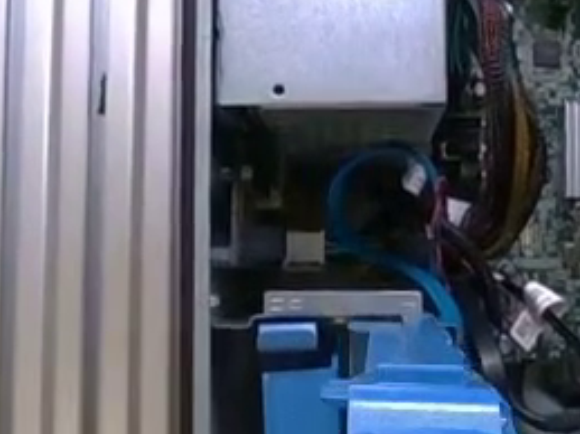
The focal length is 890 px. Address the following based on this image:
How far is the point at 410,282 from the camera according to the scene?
29.4 cm

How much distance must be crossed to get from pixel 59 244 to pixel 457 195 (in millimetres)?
183

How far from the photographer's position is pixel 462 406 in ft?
0.376

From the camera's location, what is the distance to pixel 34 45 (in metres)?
0.419

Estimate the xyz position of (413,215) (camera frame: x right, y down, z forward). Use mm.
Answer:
(44, 0, 310)

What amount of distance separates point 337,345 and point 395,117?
0.067 meters

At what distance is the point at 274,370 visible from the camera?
243mm

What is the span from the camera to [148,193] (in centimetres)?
41.0

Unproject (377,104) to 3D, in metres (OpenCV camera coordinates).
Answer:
(0.024, -0.031, 0.240)

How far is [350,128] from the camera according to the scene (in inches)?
10.49

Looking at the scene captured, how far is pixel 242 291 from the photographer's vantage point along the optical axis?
0.275 meters

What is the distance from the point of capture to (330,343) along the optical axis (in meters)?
0.246

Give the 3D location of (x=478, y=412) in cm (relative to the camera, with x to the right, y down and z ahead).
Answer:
(2.4, 2.5, 11.2)

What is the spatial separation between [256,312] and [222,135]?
56mm

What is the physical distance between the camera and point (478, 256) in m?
0.300
